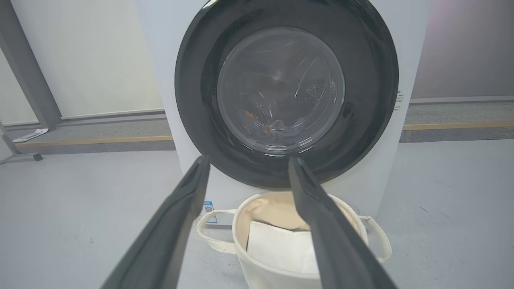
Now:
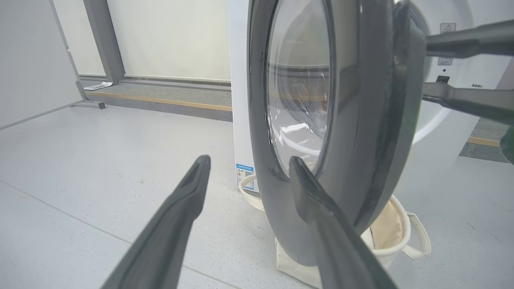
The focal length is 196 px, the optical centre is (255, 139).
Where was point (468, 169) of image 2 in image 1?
[411, 155]
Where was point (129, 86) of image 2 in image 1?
[68, 129]
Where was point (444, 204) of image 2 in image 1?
[397, 193]
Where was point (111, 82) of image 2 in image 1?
[46, 129]
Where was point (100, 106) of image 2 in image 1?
[36, 157]
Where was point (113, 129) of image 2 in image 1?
[52, 183]
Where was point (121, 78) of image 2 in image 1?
[57, 122]
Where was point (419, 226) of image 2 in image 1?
[376, 228]
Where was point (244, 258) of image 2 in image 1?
out of view
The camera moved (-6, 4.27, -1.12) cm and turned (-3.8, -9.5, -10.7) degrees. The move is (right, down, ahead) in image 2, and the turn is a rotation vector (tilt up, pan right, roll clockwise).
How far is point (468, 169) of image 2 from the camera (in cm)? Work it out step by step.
Match in image 1: (411, 155)
Lens distortion: too large to triangulate
Estimated depth ≈ 90.1 cm
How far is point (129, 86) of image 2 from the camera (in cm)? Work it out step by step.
Match in image 1: (68, 129)
Lens distortion: too large to triangulate
Estimated depth ≈ 196.8 cm
